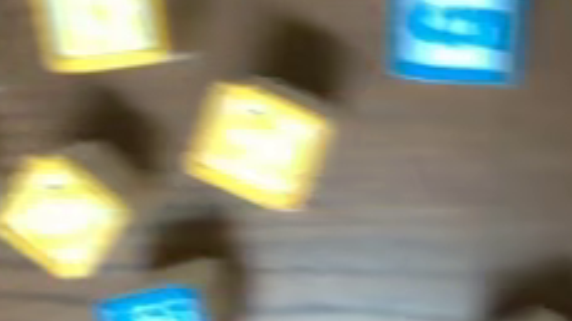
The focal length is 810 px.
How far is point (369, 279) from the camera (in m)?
0.271
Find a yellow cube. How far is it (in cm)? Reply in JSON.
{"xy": [98, 1], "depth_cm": 23.3}
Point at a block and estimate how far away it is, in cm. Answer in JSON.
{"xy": [458, 13], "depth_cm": 22.1}
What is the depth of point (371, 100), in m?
0.259
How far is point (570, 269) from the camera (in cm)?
26.2
